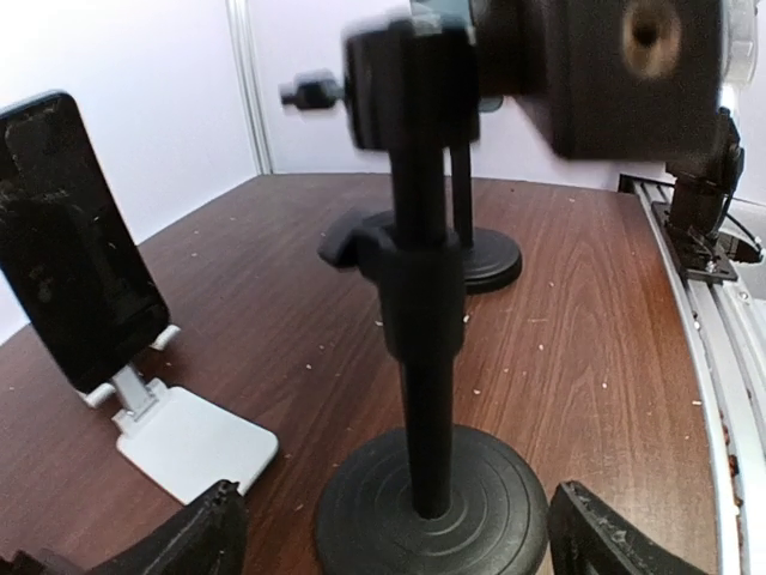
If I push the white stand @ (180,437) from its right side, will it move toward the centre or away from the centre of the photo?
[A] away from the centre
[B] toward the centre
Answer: A
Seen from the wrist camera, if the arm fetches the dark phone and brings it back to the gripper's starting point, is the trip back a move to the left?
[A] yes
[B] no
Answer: B
